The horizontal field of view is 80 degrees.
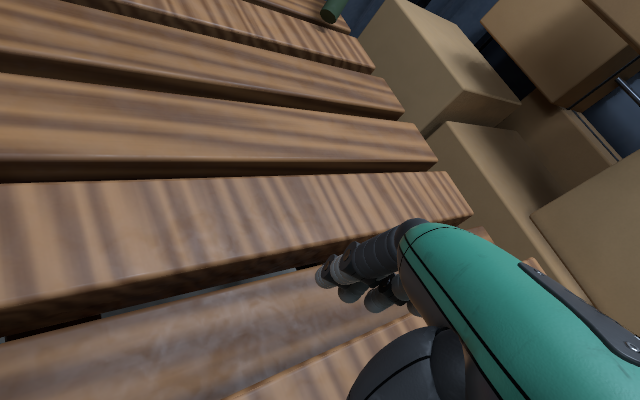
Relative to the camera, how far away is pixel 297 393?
1.255ft

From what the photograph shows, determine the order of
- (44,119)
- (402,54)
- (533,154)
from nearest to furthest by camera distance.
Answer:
(44,119), (402,54), (533,154)

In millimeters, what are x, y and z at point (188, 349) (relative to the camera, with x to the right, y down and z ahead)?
(-141, 160, 408)

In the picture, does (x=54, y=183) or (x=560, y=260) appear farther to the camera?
(x=560, y=260)

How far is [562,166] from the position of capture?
88.08 inches

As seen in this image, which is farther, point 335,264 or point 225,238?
point 225,238

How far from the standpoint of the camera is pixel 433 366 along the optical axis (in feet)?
0.294

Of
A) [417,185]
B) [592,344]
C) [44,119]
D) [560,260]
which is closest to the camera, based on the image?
[592,344]

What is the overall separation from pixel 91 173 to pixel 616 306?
1.761 meters

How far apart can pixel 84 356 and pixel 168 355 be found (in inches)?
2.97

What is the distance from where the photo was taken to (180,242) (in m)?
0.473

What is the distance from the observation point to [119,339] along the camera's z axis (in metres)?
0.378

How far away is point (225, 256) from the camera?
0.497 meters

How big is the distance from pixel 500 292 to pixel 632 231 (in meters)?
1.705

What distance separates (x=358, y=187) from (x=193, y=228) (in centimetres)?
35.6

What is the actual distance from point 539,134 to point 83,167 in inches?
97.81

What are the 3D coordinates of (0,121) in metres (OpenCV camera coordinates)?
(-0.366, -0.090, 0.436)

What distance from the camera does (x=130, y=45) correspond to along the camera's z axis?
2.050 feet

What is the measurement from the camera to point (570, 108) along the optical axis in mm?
2280

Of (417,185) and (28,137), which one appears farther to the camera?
(417,185)

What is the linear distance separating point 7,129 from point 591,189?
1.751 metres

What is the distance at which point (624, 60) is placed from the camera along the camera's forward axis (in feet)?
6.528

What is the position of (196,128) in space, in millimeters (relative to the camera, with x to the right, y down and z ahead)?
(-195, -113, 600)
